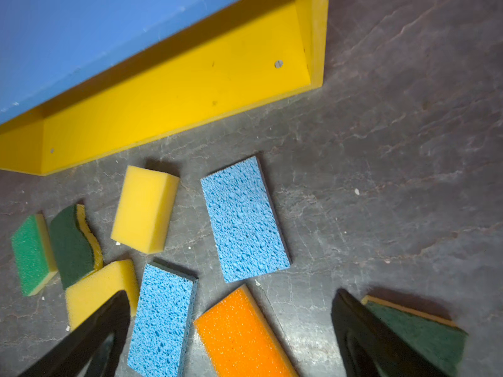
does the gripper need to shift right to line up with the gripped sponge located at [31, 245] nope
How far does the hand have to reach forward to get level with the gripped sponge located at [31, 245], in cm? 22.1 centimetres
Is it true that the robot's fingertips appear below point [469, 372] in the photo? nope
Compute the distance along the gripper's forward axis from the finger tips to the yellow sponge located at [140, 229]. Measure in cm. 15.8 centimetres
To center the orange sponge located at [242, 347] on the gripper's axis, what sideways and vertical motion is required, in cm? 1.5 centimetres right / 14.7 centimetres down
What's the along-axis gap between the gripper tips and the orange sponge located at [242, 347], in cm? 6.1 centimetres
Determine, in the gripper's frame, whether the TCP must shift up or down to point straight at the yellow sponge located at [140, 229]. down
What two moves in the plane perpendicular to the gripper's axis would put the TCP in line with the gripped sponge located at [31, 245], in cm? 34.4 centimetres left / 16.6 centimetres down
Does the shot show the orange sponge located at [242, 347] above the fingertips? nope
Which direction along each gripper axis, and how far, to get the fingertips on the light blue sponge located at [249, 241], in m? 0.023 metres right / 0.070 metres down / 0.123 metres forward
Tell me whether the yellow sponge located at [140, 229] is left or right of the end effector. left
